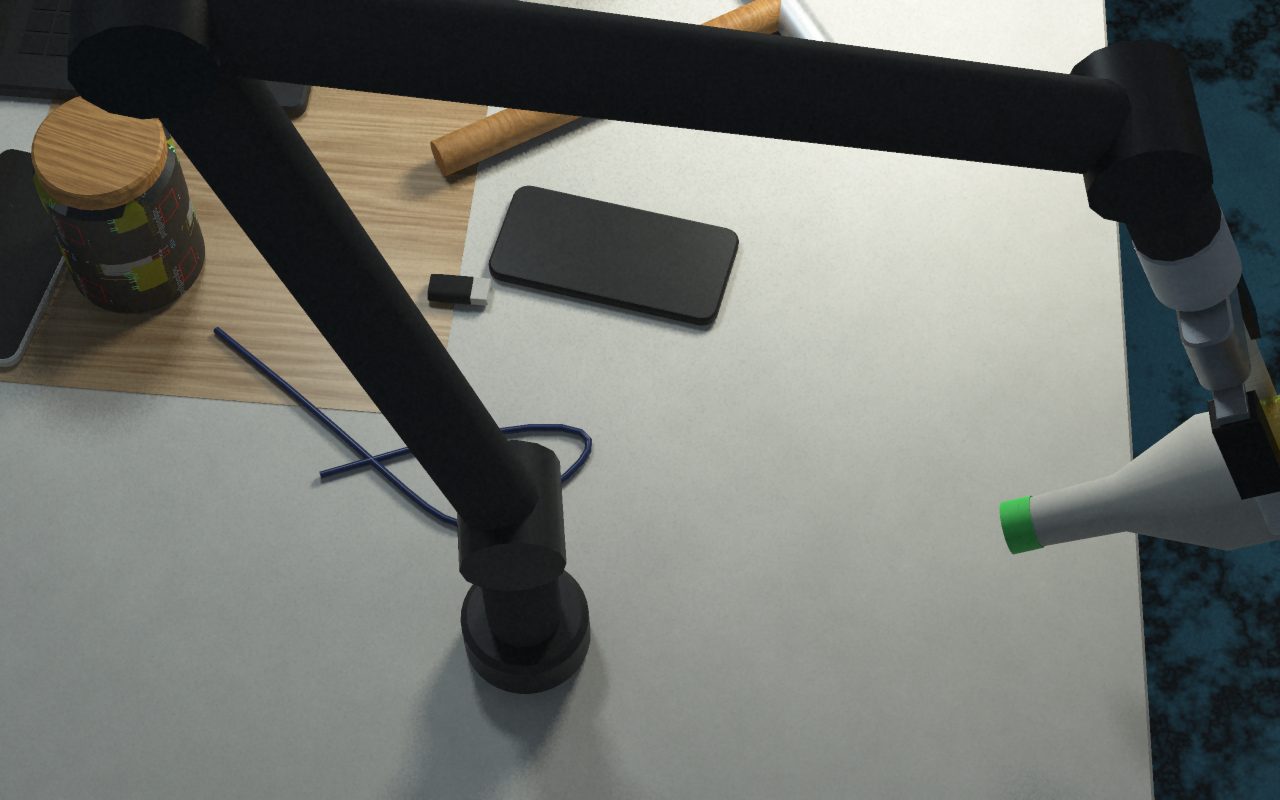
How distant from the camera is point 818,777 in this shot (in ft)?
4.551

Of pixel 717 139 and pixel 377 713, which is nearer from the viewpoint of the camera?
pixel 377 713

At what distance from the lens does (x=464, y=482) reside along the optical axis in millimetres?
1218

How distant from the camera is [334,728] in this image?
1409 millimetres

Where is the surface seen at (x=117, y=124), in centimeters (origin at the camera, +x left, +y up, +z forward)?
(31.6, 16.7, 146.9)

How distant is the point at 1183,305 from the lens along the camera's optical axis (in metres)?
1.168

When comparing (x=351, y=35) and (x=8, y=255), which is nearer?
(x=351, y=35)

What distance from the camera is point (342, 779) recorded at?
139.3 cm

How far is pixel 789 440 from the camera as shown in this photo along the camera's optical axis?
149.9cm

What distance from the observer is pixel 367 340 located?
1.098 meters

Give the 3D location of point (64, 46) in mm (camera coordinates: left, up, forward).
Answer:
(390, 240, 1649)

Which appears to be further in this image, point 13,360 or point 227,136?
point 13,360

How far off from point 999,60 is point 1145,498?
1.424 ft

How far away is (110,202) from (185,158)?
172 millimetres

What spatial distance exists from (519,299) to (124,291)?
9.77 inches

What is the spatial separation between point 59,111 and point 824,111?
2.070ft

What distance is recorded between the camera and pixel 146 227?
1478 mm
